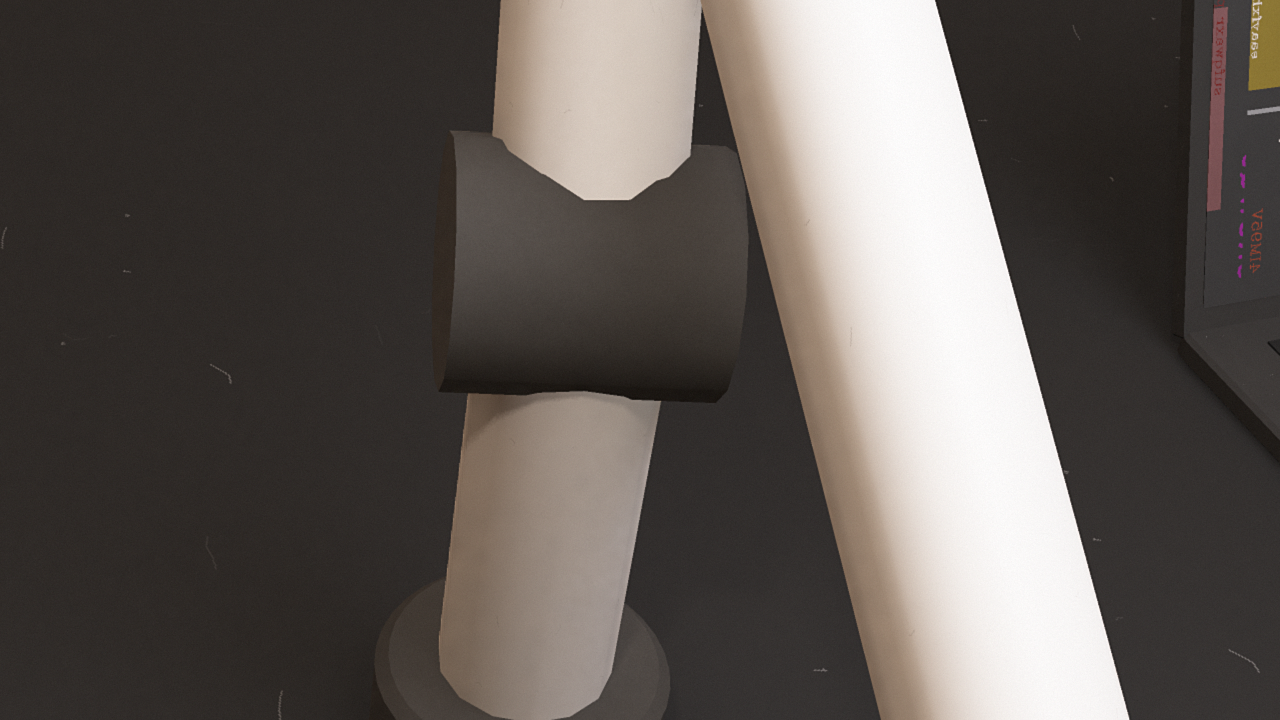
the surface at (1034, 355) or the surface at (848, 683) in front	the surface at (848, 683)
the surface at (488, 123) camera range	1.03m
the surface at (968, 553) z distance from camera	0.51m
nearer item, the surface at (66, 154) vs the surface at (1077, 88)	the surface at (66, 154)
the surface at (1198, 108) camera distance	0.93m
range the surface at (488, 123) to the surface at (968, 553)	0.55m
